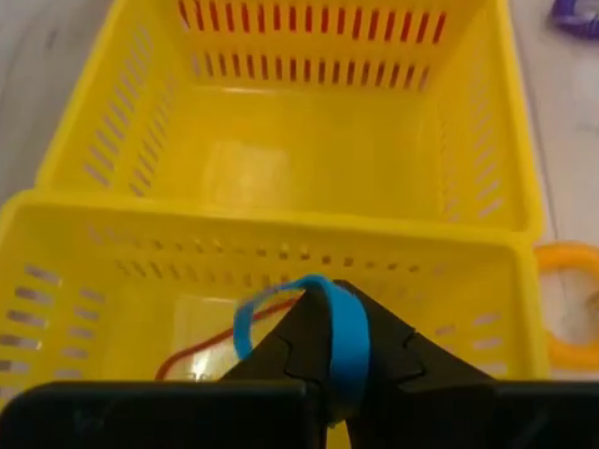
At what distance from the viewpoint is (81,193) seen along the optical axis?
0.387 ft

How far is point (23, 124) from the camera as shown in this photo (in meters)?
0.206

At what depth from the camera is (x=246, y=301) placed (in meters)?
0.161

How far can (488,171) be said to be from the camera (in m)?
0.140

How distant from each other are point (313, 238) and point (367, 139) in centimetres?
9.4

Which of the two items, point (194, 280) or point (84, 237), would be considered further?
point (194, 280)

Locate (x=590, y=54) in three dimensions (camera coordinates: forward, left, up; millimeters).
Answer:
(220, -159, 93)

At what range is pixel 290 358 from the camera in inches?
2.52

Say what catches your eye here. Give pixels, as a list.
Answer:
- reddish rubber band (191,363)
- blue ring (337,326)

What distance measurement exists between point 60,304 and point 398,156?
0.497 feet

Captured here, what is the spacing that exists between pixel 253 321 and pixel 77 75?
17.0 centimetres

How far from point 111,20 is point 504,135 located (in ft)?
0.490

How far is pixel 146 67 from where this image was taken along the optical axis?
17.3 centimetres

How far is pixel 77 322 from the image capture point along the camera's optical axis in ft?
0.466

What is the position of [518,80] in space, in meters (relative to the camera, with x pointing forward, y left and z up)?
(0.137, -0.074, 0.049)

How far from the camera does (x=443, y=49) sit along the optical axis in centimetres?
18.0

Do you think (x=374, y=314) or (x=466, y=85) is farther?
(x=466, y=85)

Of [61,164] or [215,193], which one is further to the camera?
[215,193]
